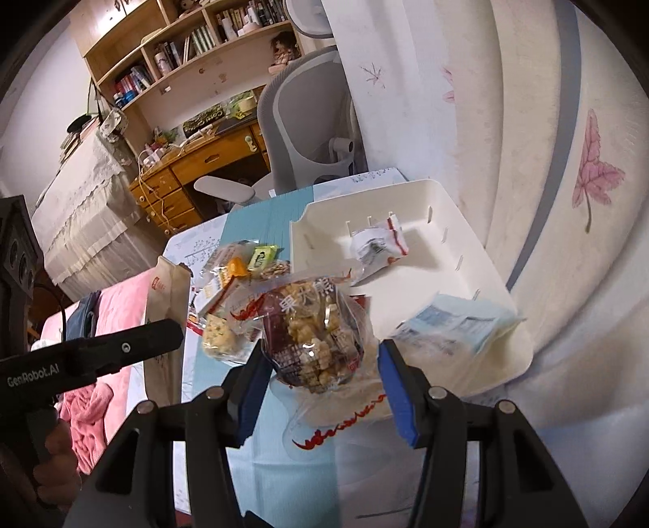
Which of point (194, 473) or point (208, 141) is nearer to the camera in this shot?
point (194, 473)

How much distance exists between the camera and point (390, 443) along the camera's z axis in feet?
0.801

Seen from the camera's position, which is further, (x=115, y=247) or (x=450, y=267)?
(x=115, y=247)

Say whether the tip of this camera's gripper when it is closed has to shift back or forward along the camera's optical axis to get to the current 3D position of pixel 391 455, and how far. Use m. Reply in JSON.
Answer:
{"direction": "forward", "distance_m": 0.106}

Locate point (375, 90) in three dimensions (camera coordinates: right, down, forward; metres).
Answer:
(0.100, -0.383, 0.388)

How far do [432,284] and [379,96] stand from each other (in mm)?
386

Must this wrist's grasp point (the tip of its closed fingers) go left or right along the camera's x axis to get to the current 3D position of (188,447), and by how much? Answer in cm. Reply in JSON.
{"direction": "left", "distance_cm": 3.8}

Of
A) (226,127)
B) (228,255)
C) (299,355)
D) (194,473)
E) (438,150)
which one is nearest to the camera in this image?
(194,473)

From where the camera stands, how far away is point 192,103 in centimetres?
117.8

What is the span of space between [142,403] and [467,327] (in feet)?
0.861

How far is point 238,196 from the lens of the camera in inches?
24.16

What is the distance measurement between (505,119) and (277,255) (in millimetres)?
421

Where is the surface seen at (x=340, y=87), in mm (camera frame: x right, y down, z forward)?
(47, -599, 607)

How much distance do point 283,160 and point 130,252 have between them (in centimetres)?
142.3

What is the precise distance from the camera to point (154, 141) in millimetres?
1246

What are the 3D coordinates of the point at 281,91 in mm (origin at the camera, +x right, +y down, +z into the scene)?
(-88, -377, 388)

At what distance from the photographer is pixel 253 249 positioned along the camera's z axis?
0.469 meters

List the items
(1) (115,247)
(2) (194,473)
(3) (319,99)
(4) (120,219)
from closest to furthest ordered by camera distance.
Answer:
(2) (194,473), (3) (319,99), (4) (120,219), (1) (115,247)

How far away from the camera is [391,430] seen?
25.4 cm

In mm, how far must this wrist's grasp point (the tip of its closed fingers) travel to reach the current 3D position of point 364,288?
254

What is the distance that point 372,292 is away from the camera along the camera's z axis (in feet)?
1.208

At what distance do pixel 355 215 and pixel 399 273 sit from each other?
0.402 feet

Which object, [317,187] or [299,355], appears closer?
[299,355]

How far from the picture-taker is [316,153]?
2.151ft

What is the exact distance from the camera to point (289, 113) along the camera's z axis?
46.1cm

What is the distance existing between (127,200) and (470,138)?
5.701 feet

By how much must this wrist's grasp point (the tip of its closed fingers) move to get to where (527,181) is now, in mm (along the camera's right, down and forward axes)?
(158, -114, 7)
